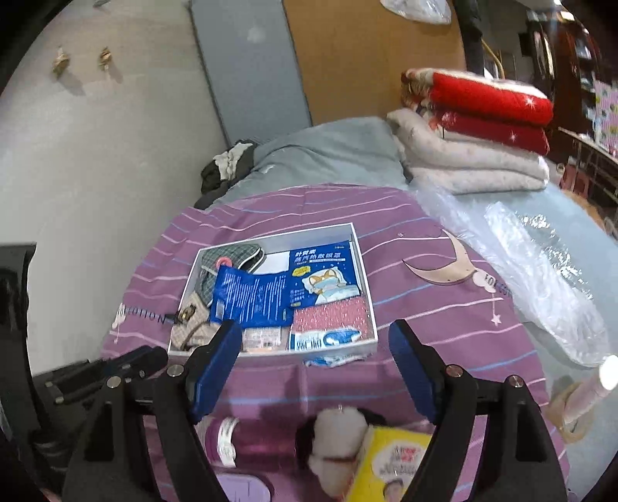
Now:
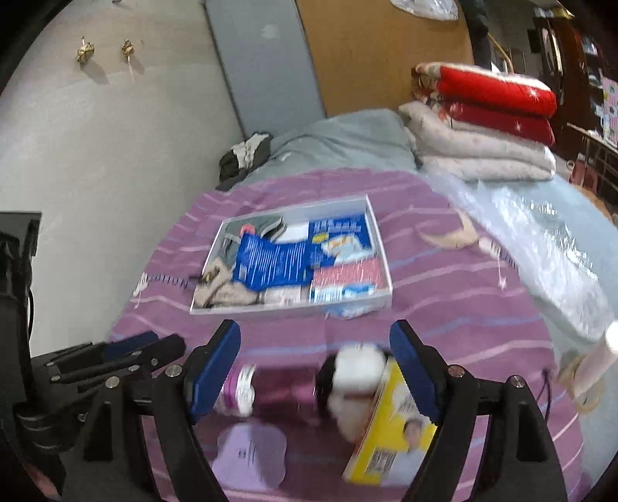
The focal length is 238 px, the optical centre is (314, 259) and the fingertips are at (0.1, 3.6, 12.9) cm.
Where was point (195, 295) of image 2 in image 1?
[172, 335]
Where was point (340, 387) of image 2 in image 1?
[319, 450]
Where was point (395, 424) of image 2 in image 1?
[376, 484]
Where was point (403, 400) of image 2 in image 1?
[385, 464]
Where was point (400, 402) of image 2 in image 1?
[381, 466]
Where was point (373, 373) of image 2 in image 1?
[353, 439]
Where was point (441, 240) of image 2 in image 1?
[432, 273]
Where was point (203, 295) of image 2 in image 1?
[180, 337]
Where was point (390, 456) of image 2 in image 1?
out of view
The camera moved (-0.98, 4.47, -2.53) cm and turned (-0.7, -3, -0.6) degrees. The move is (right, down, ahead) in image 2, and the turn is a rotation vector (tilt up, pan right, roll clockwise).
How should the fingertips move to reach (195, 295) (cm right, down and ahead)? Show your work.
Same point in image 1: (172, 335)
Lens distortion: too large to triangulate
Depth ≈ 29.9 cm
Right of the camera ≈ -16.6 cm
Down from the camera ≈ 5.0 cm
Offset = (right, down, depth) - fingertips = (-16.6, 5.0, 29.9) - (0.1, 3.6, 12.9) = (-16.7, 1.4, 17.0) cm
Between the fingers? no
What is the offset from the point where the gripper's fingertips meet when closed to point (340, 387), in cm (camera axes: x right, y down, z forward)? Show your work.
Same point in image 1: (319, 450)
Lens distortion: too large to triangulate
Depth ≈ 16.3 cm
Right of the camera ≈ 2.0 cm
Down from the camera ≈ 9.9 cm
Offset = (right, down, depth) - fingertips = (2.0, 9.9, 16.3) - (0.1, 3.6, 12.9) = (1.9, 6.3, 3.4) cm
Between the fingers? no
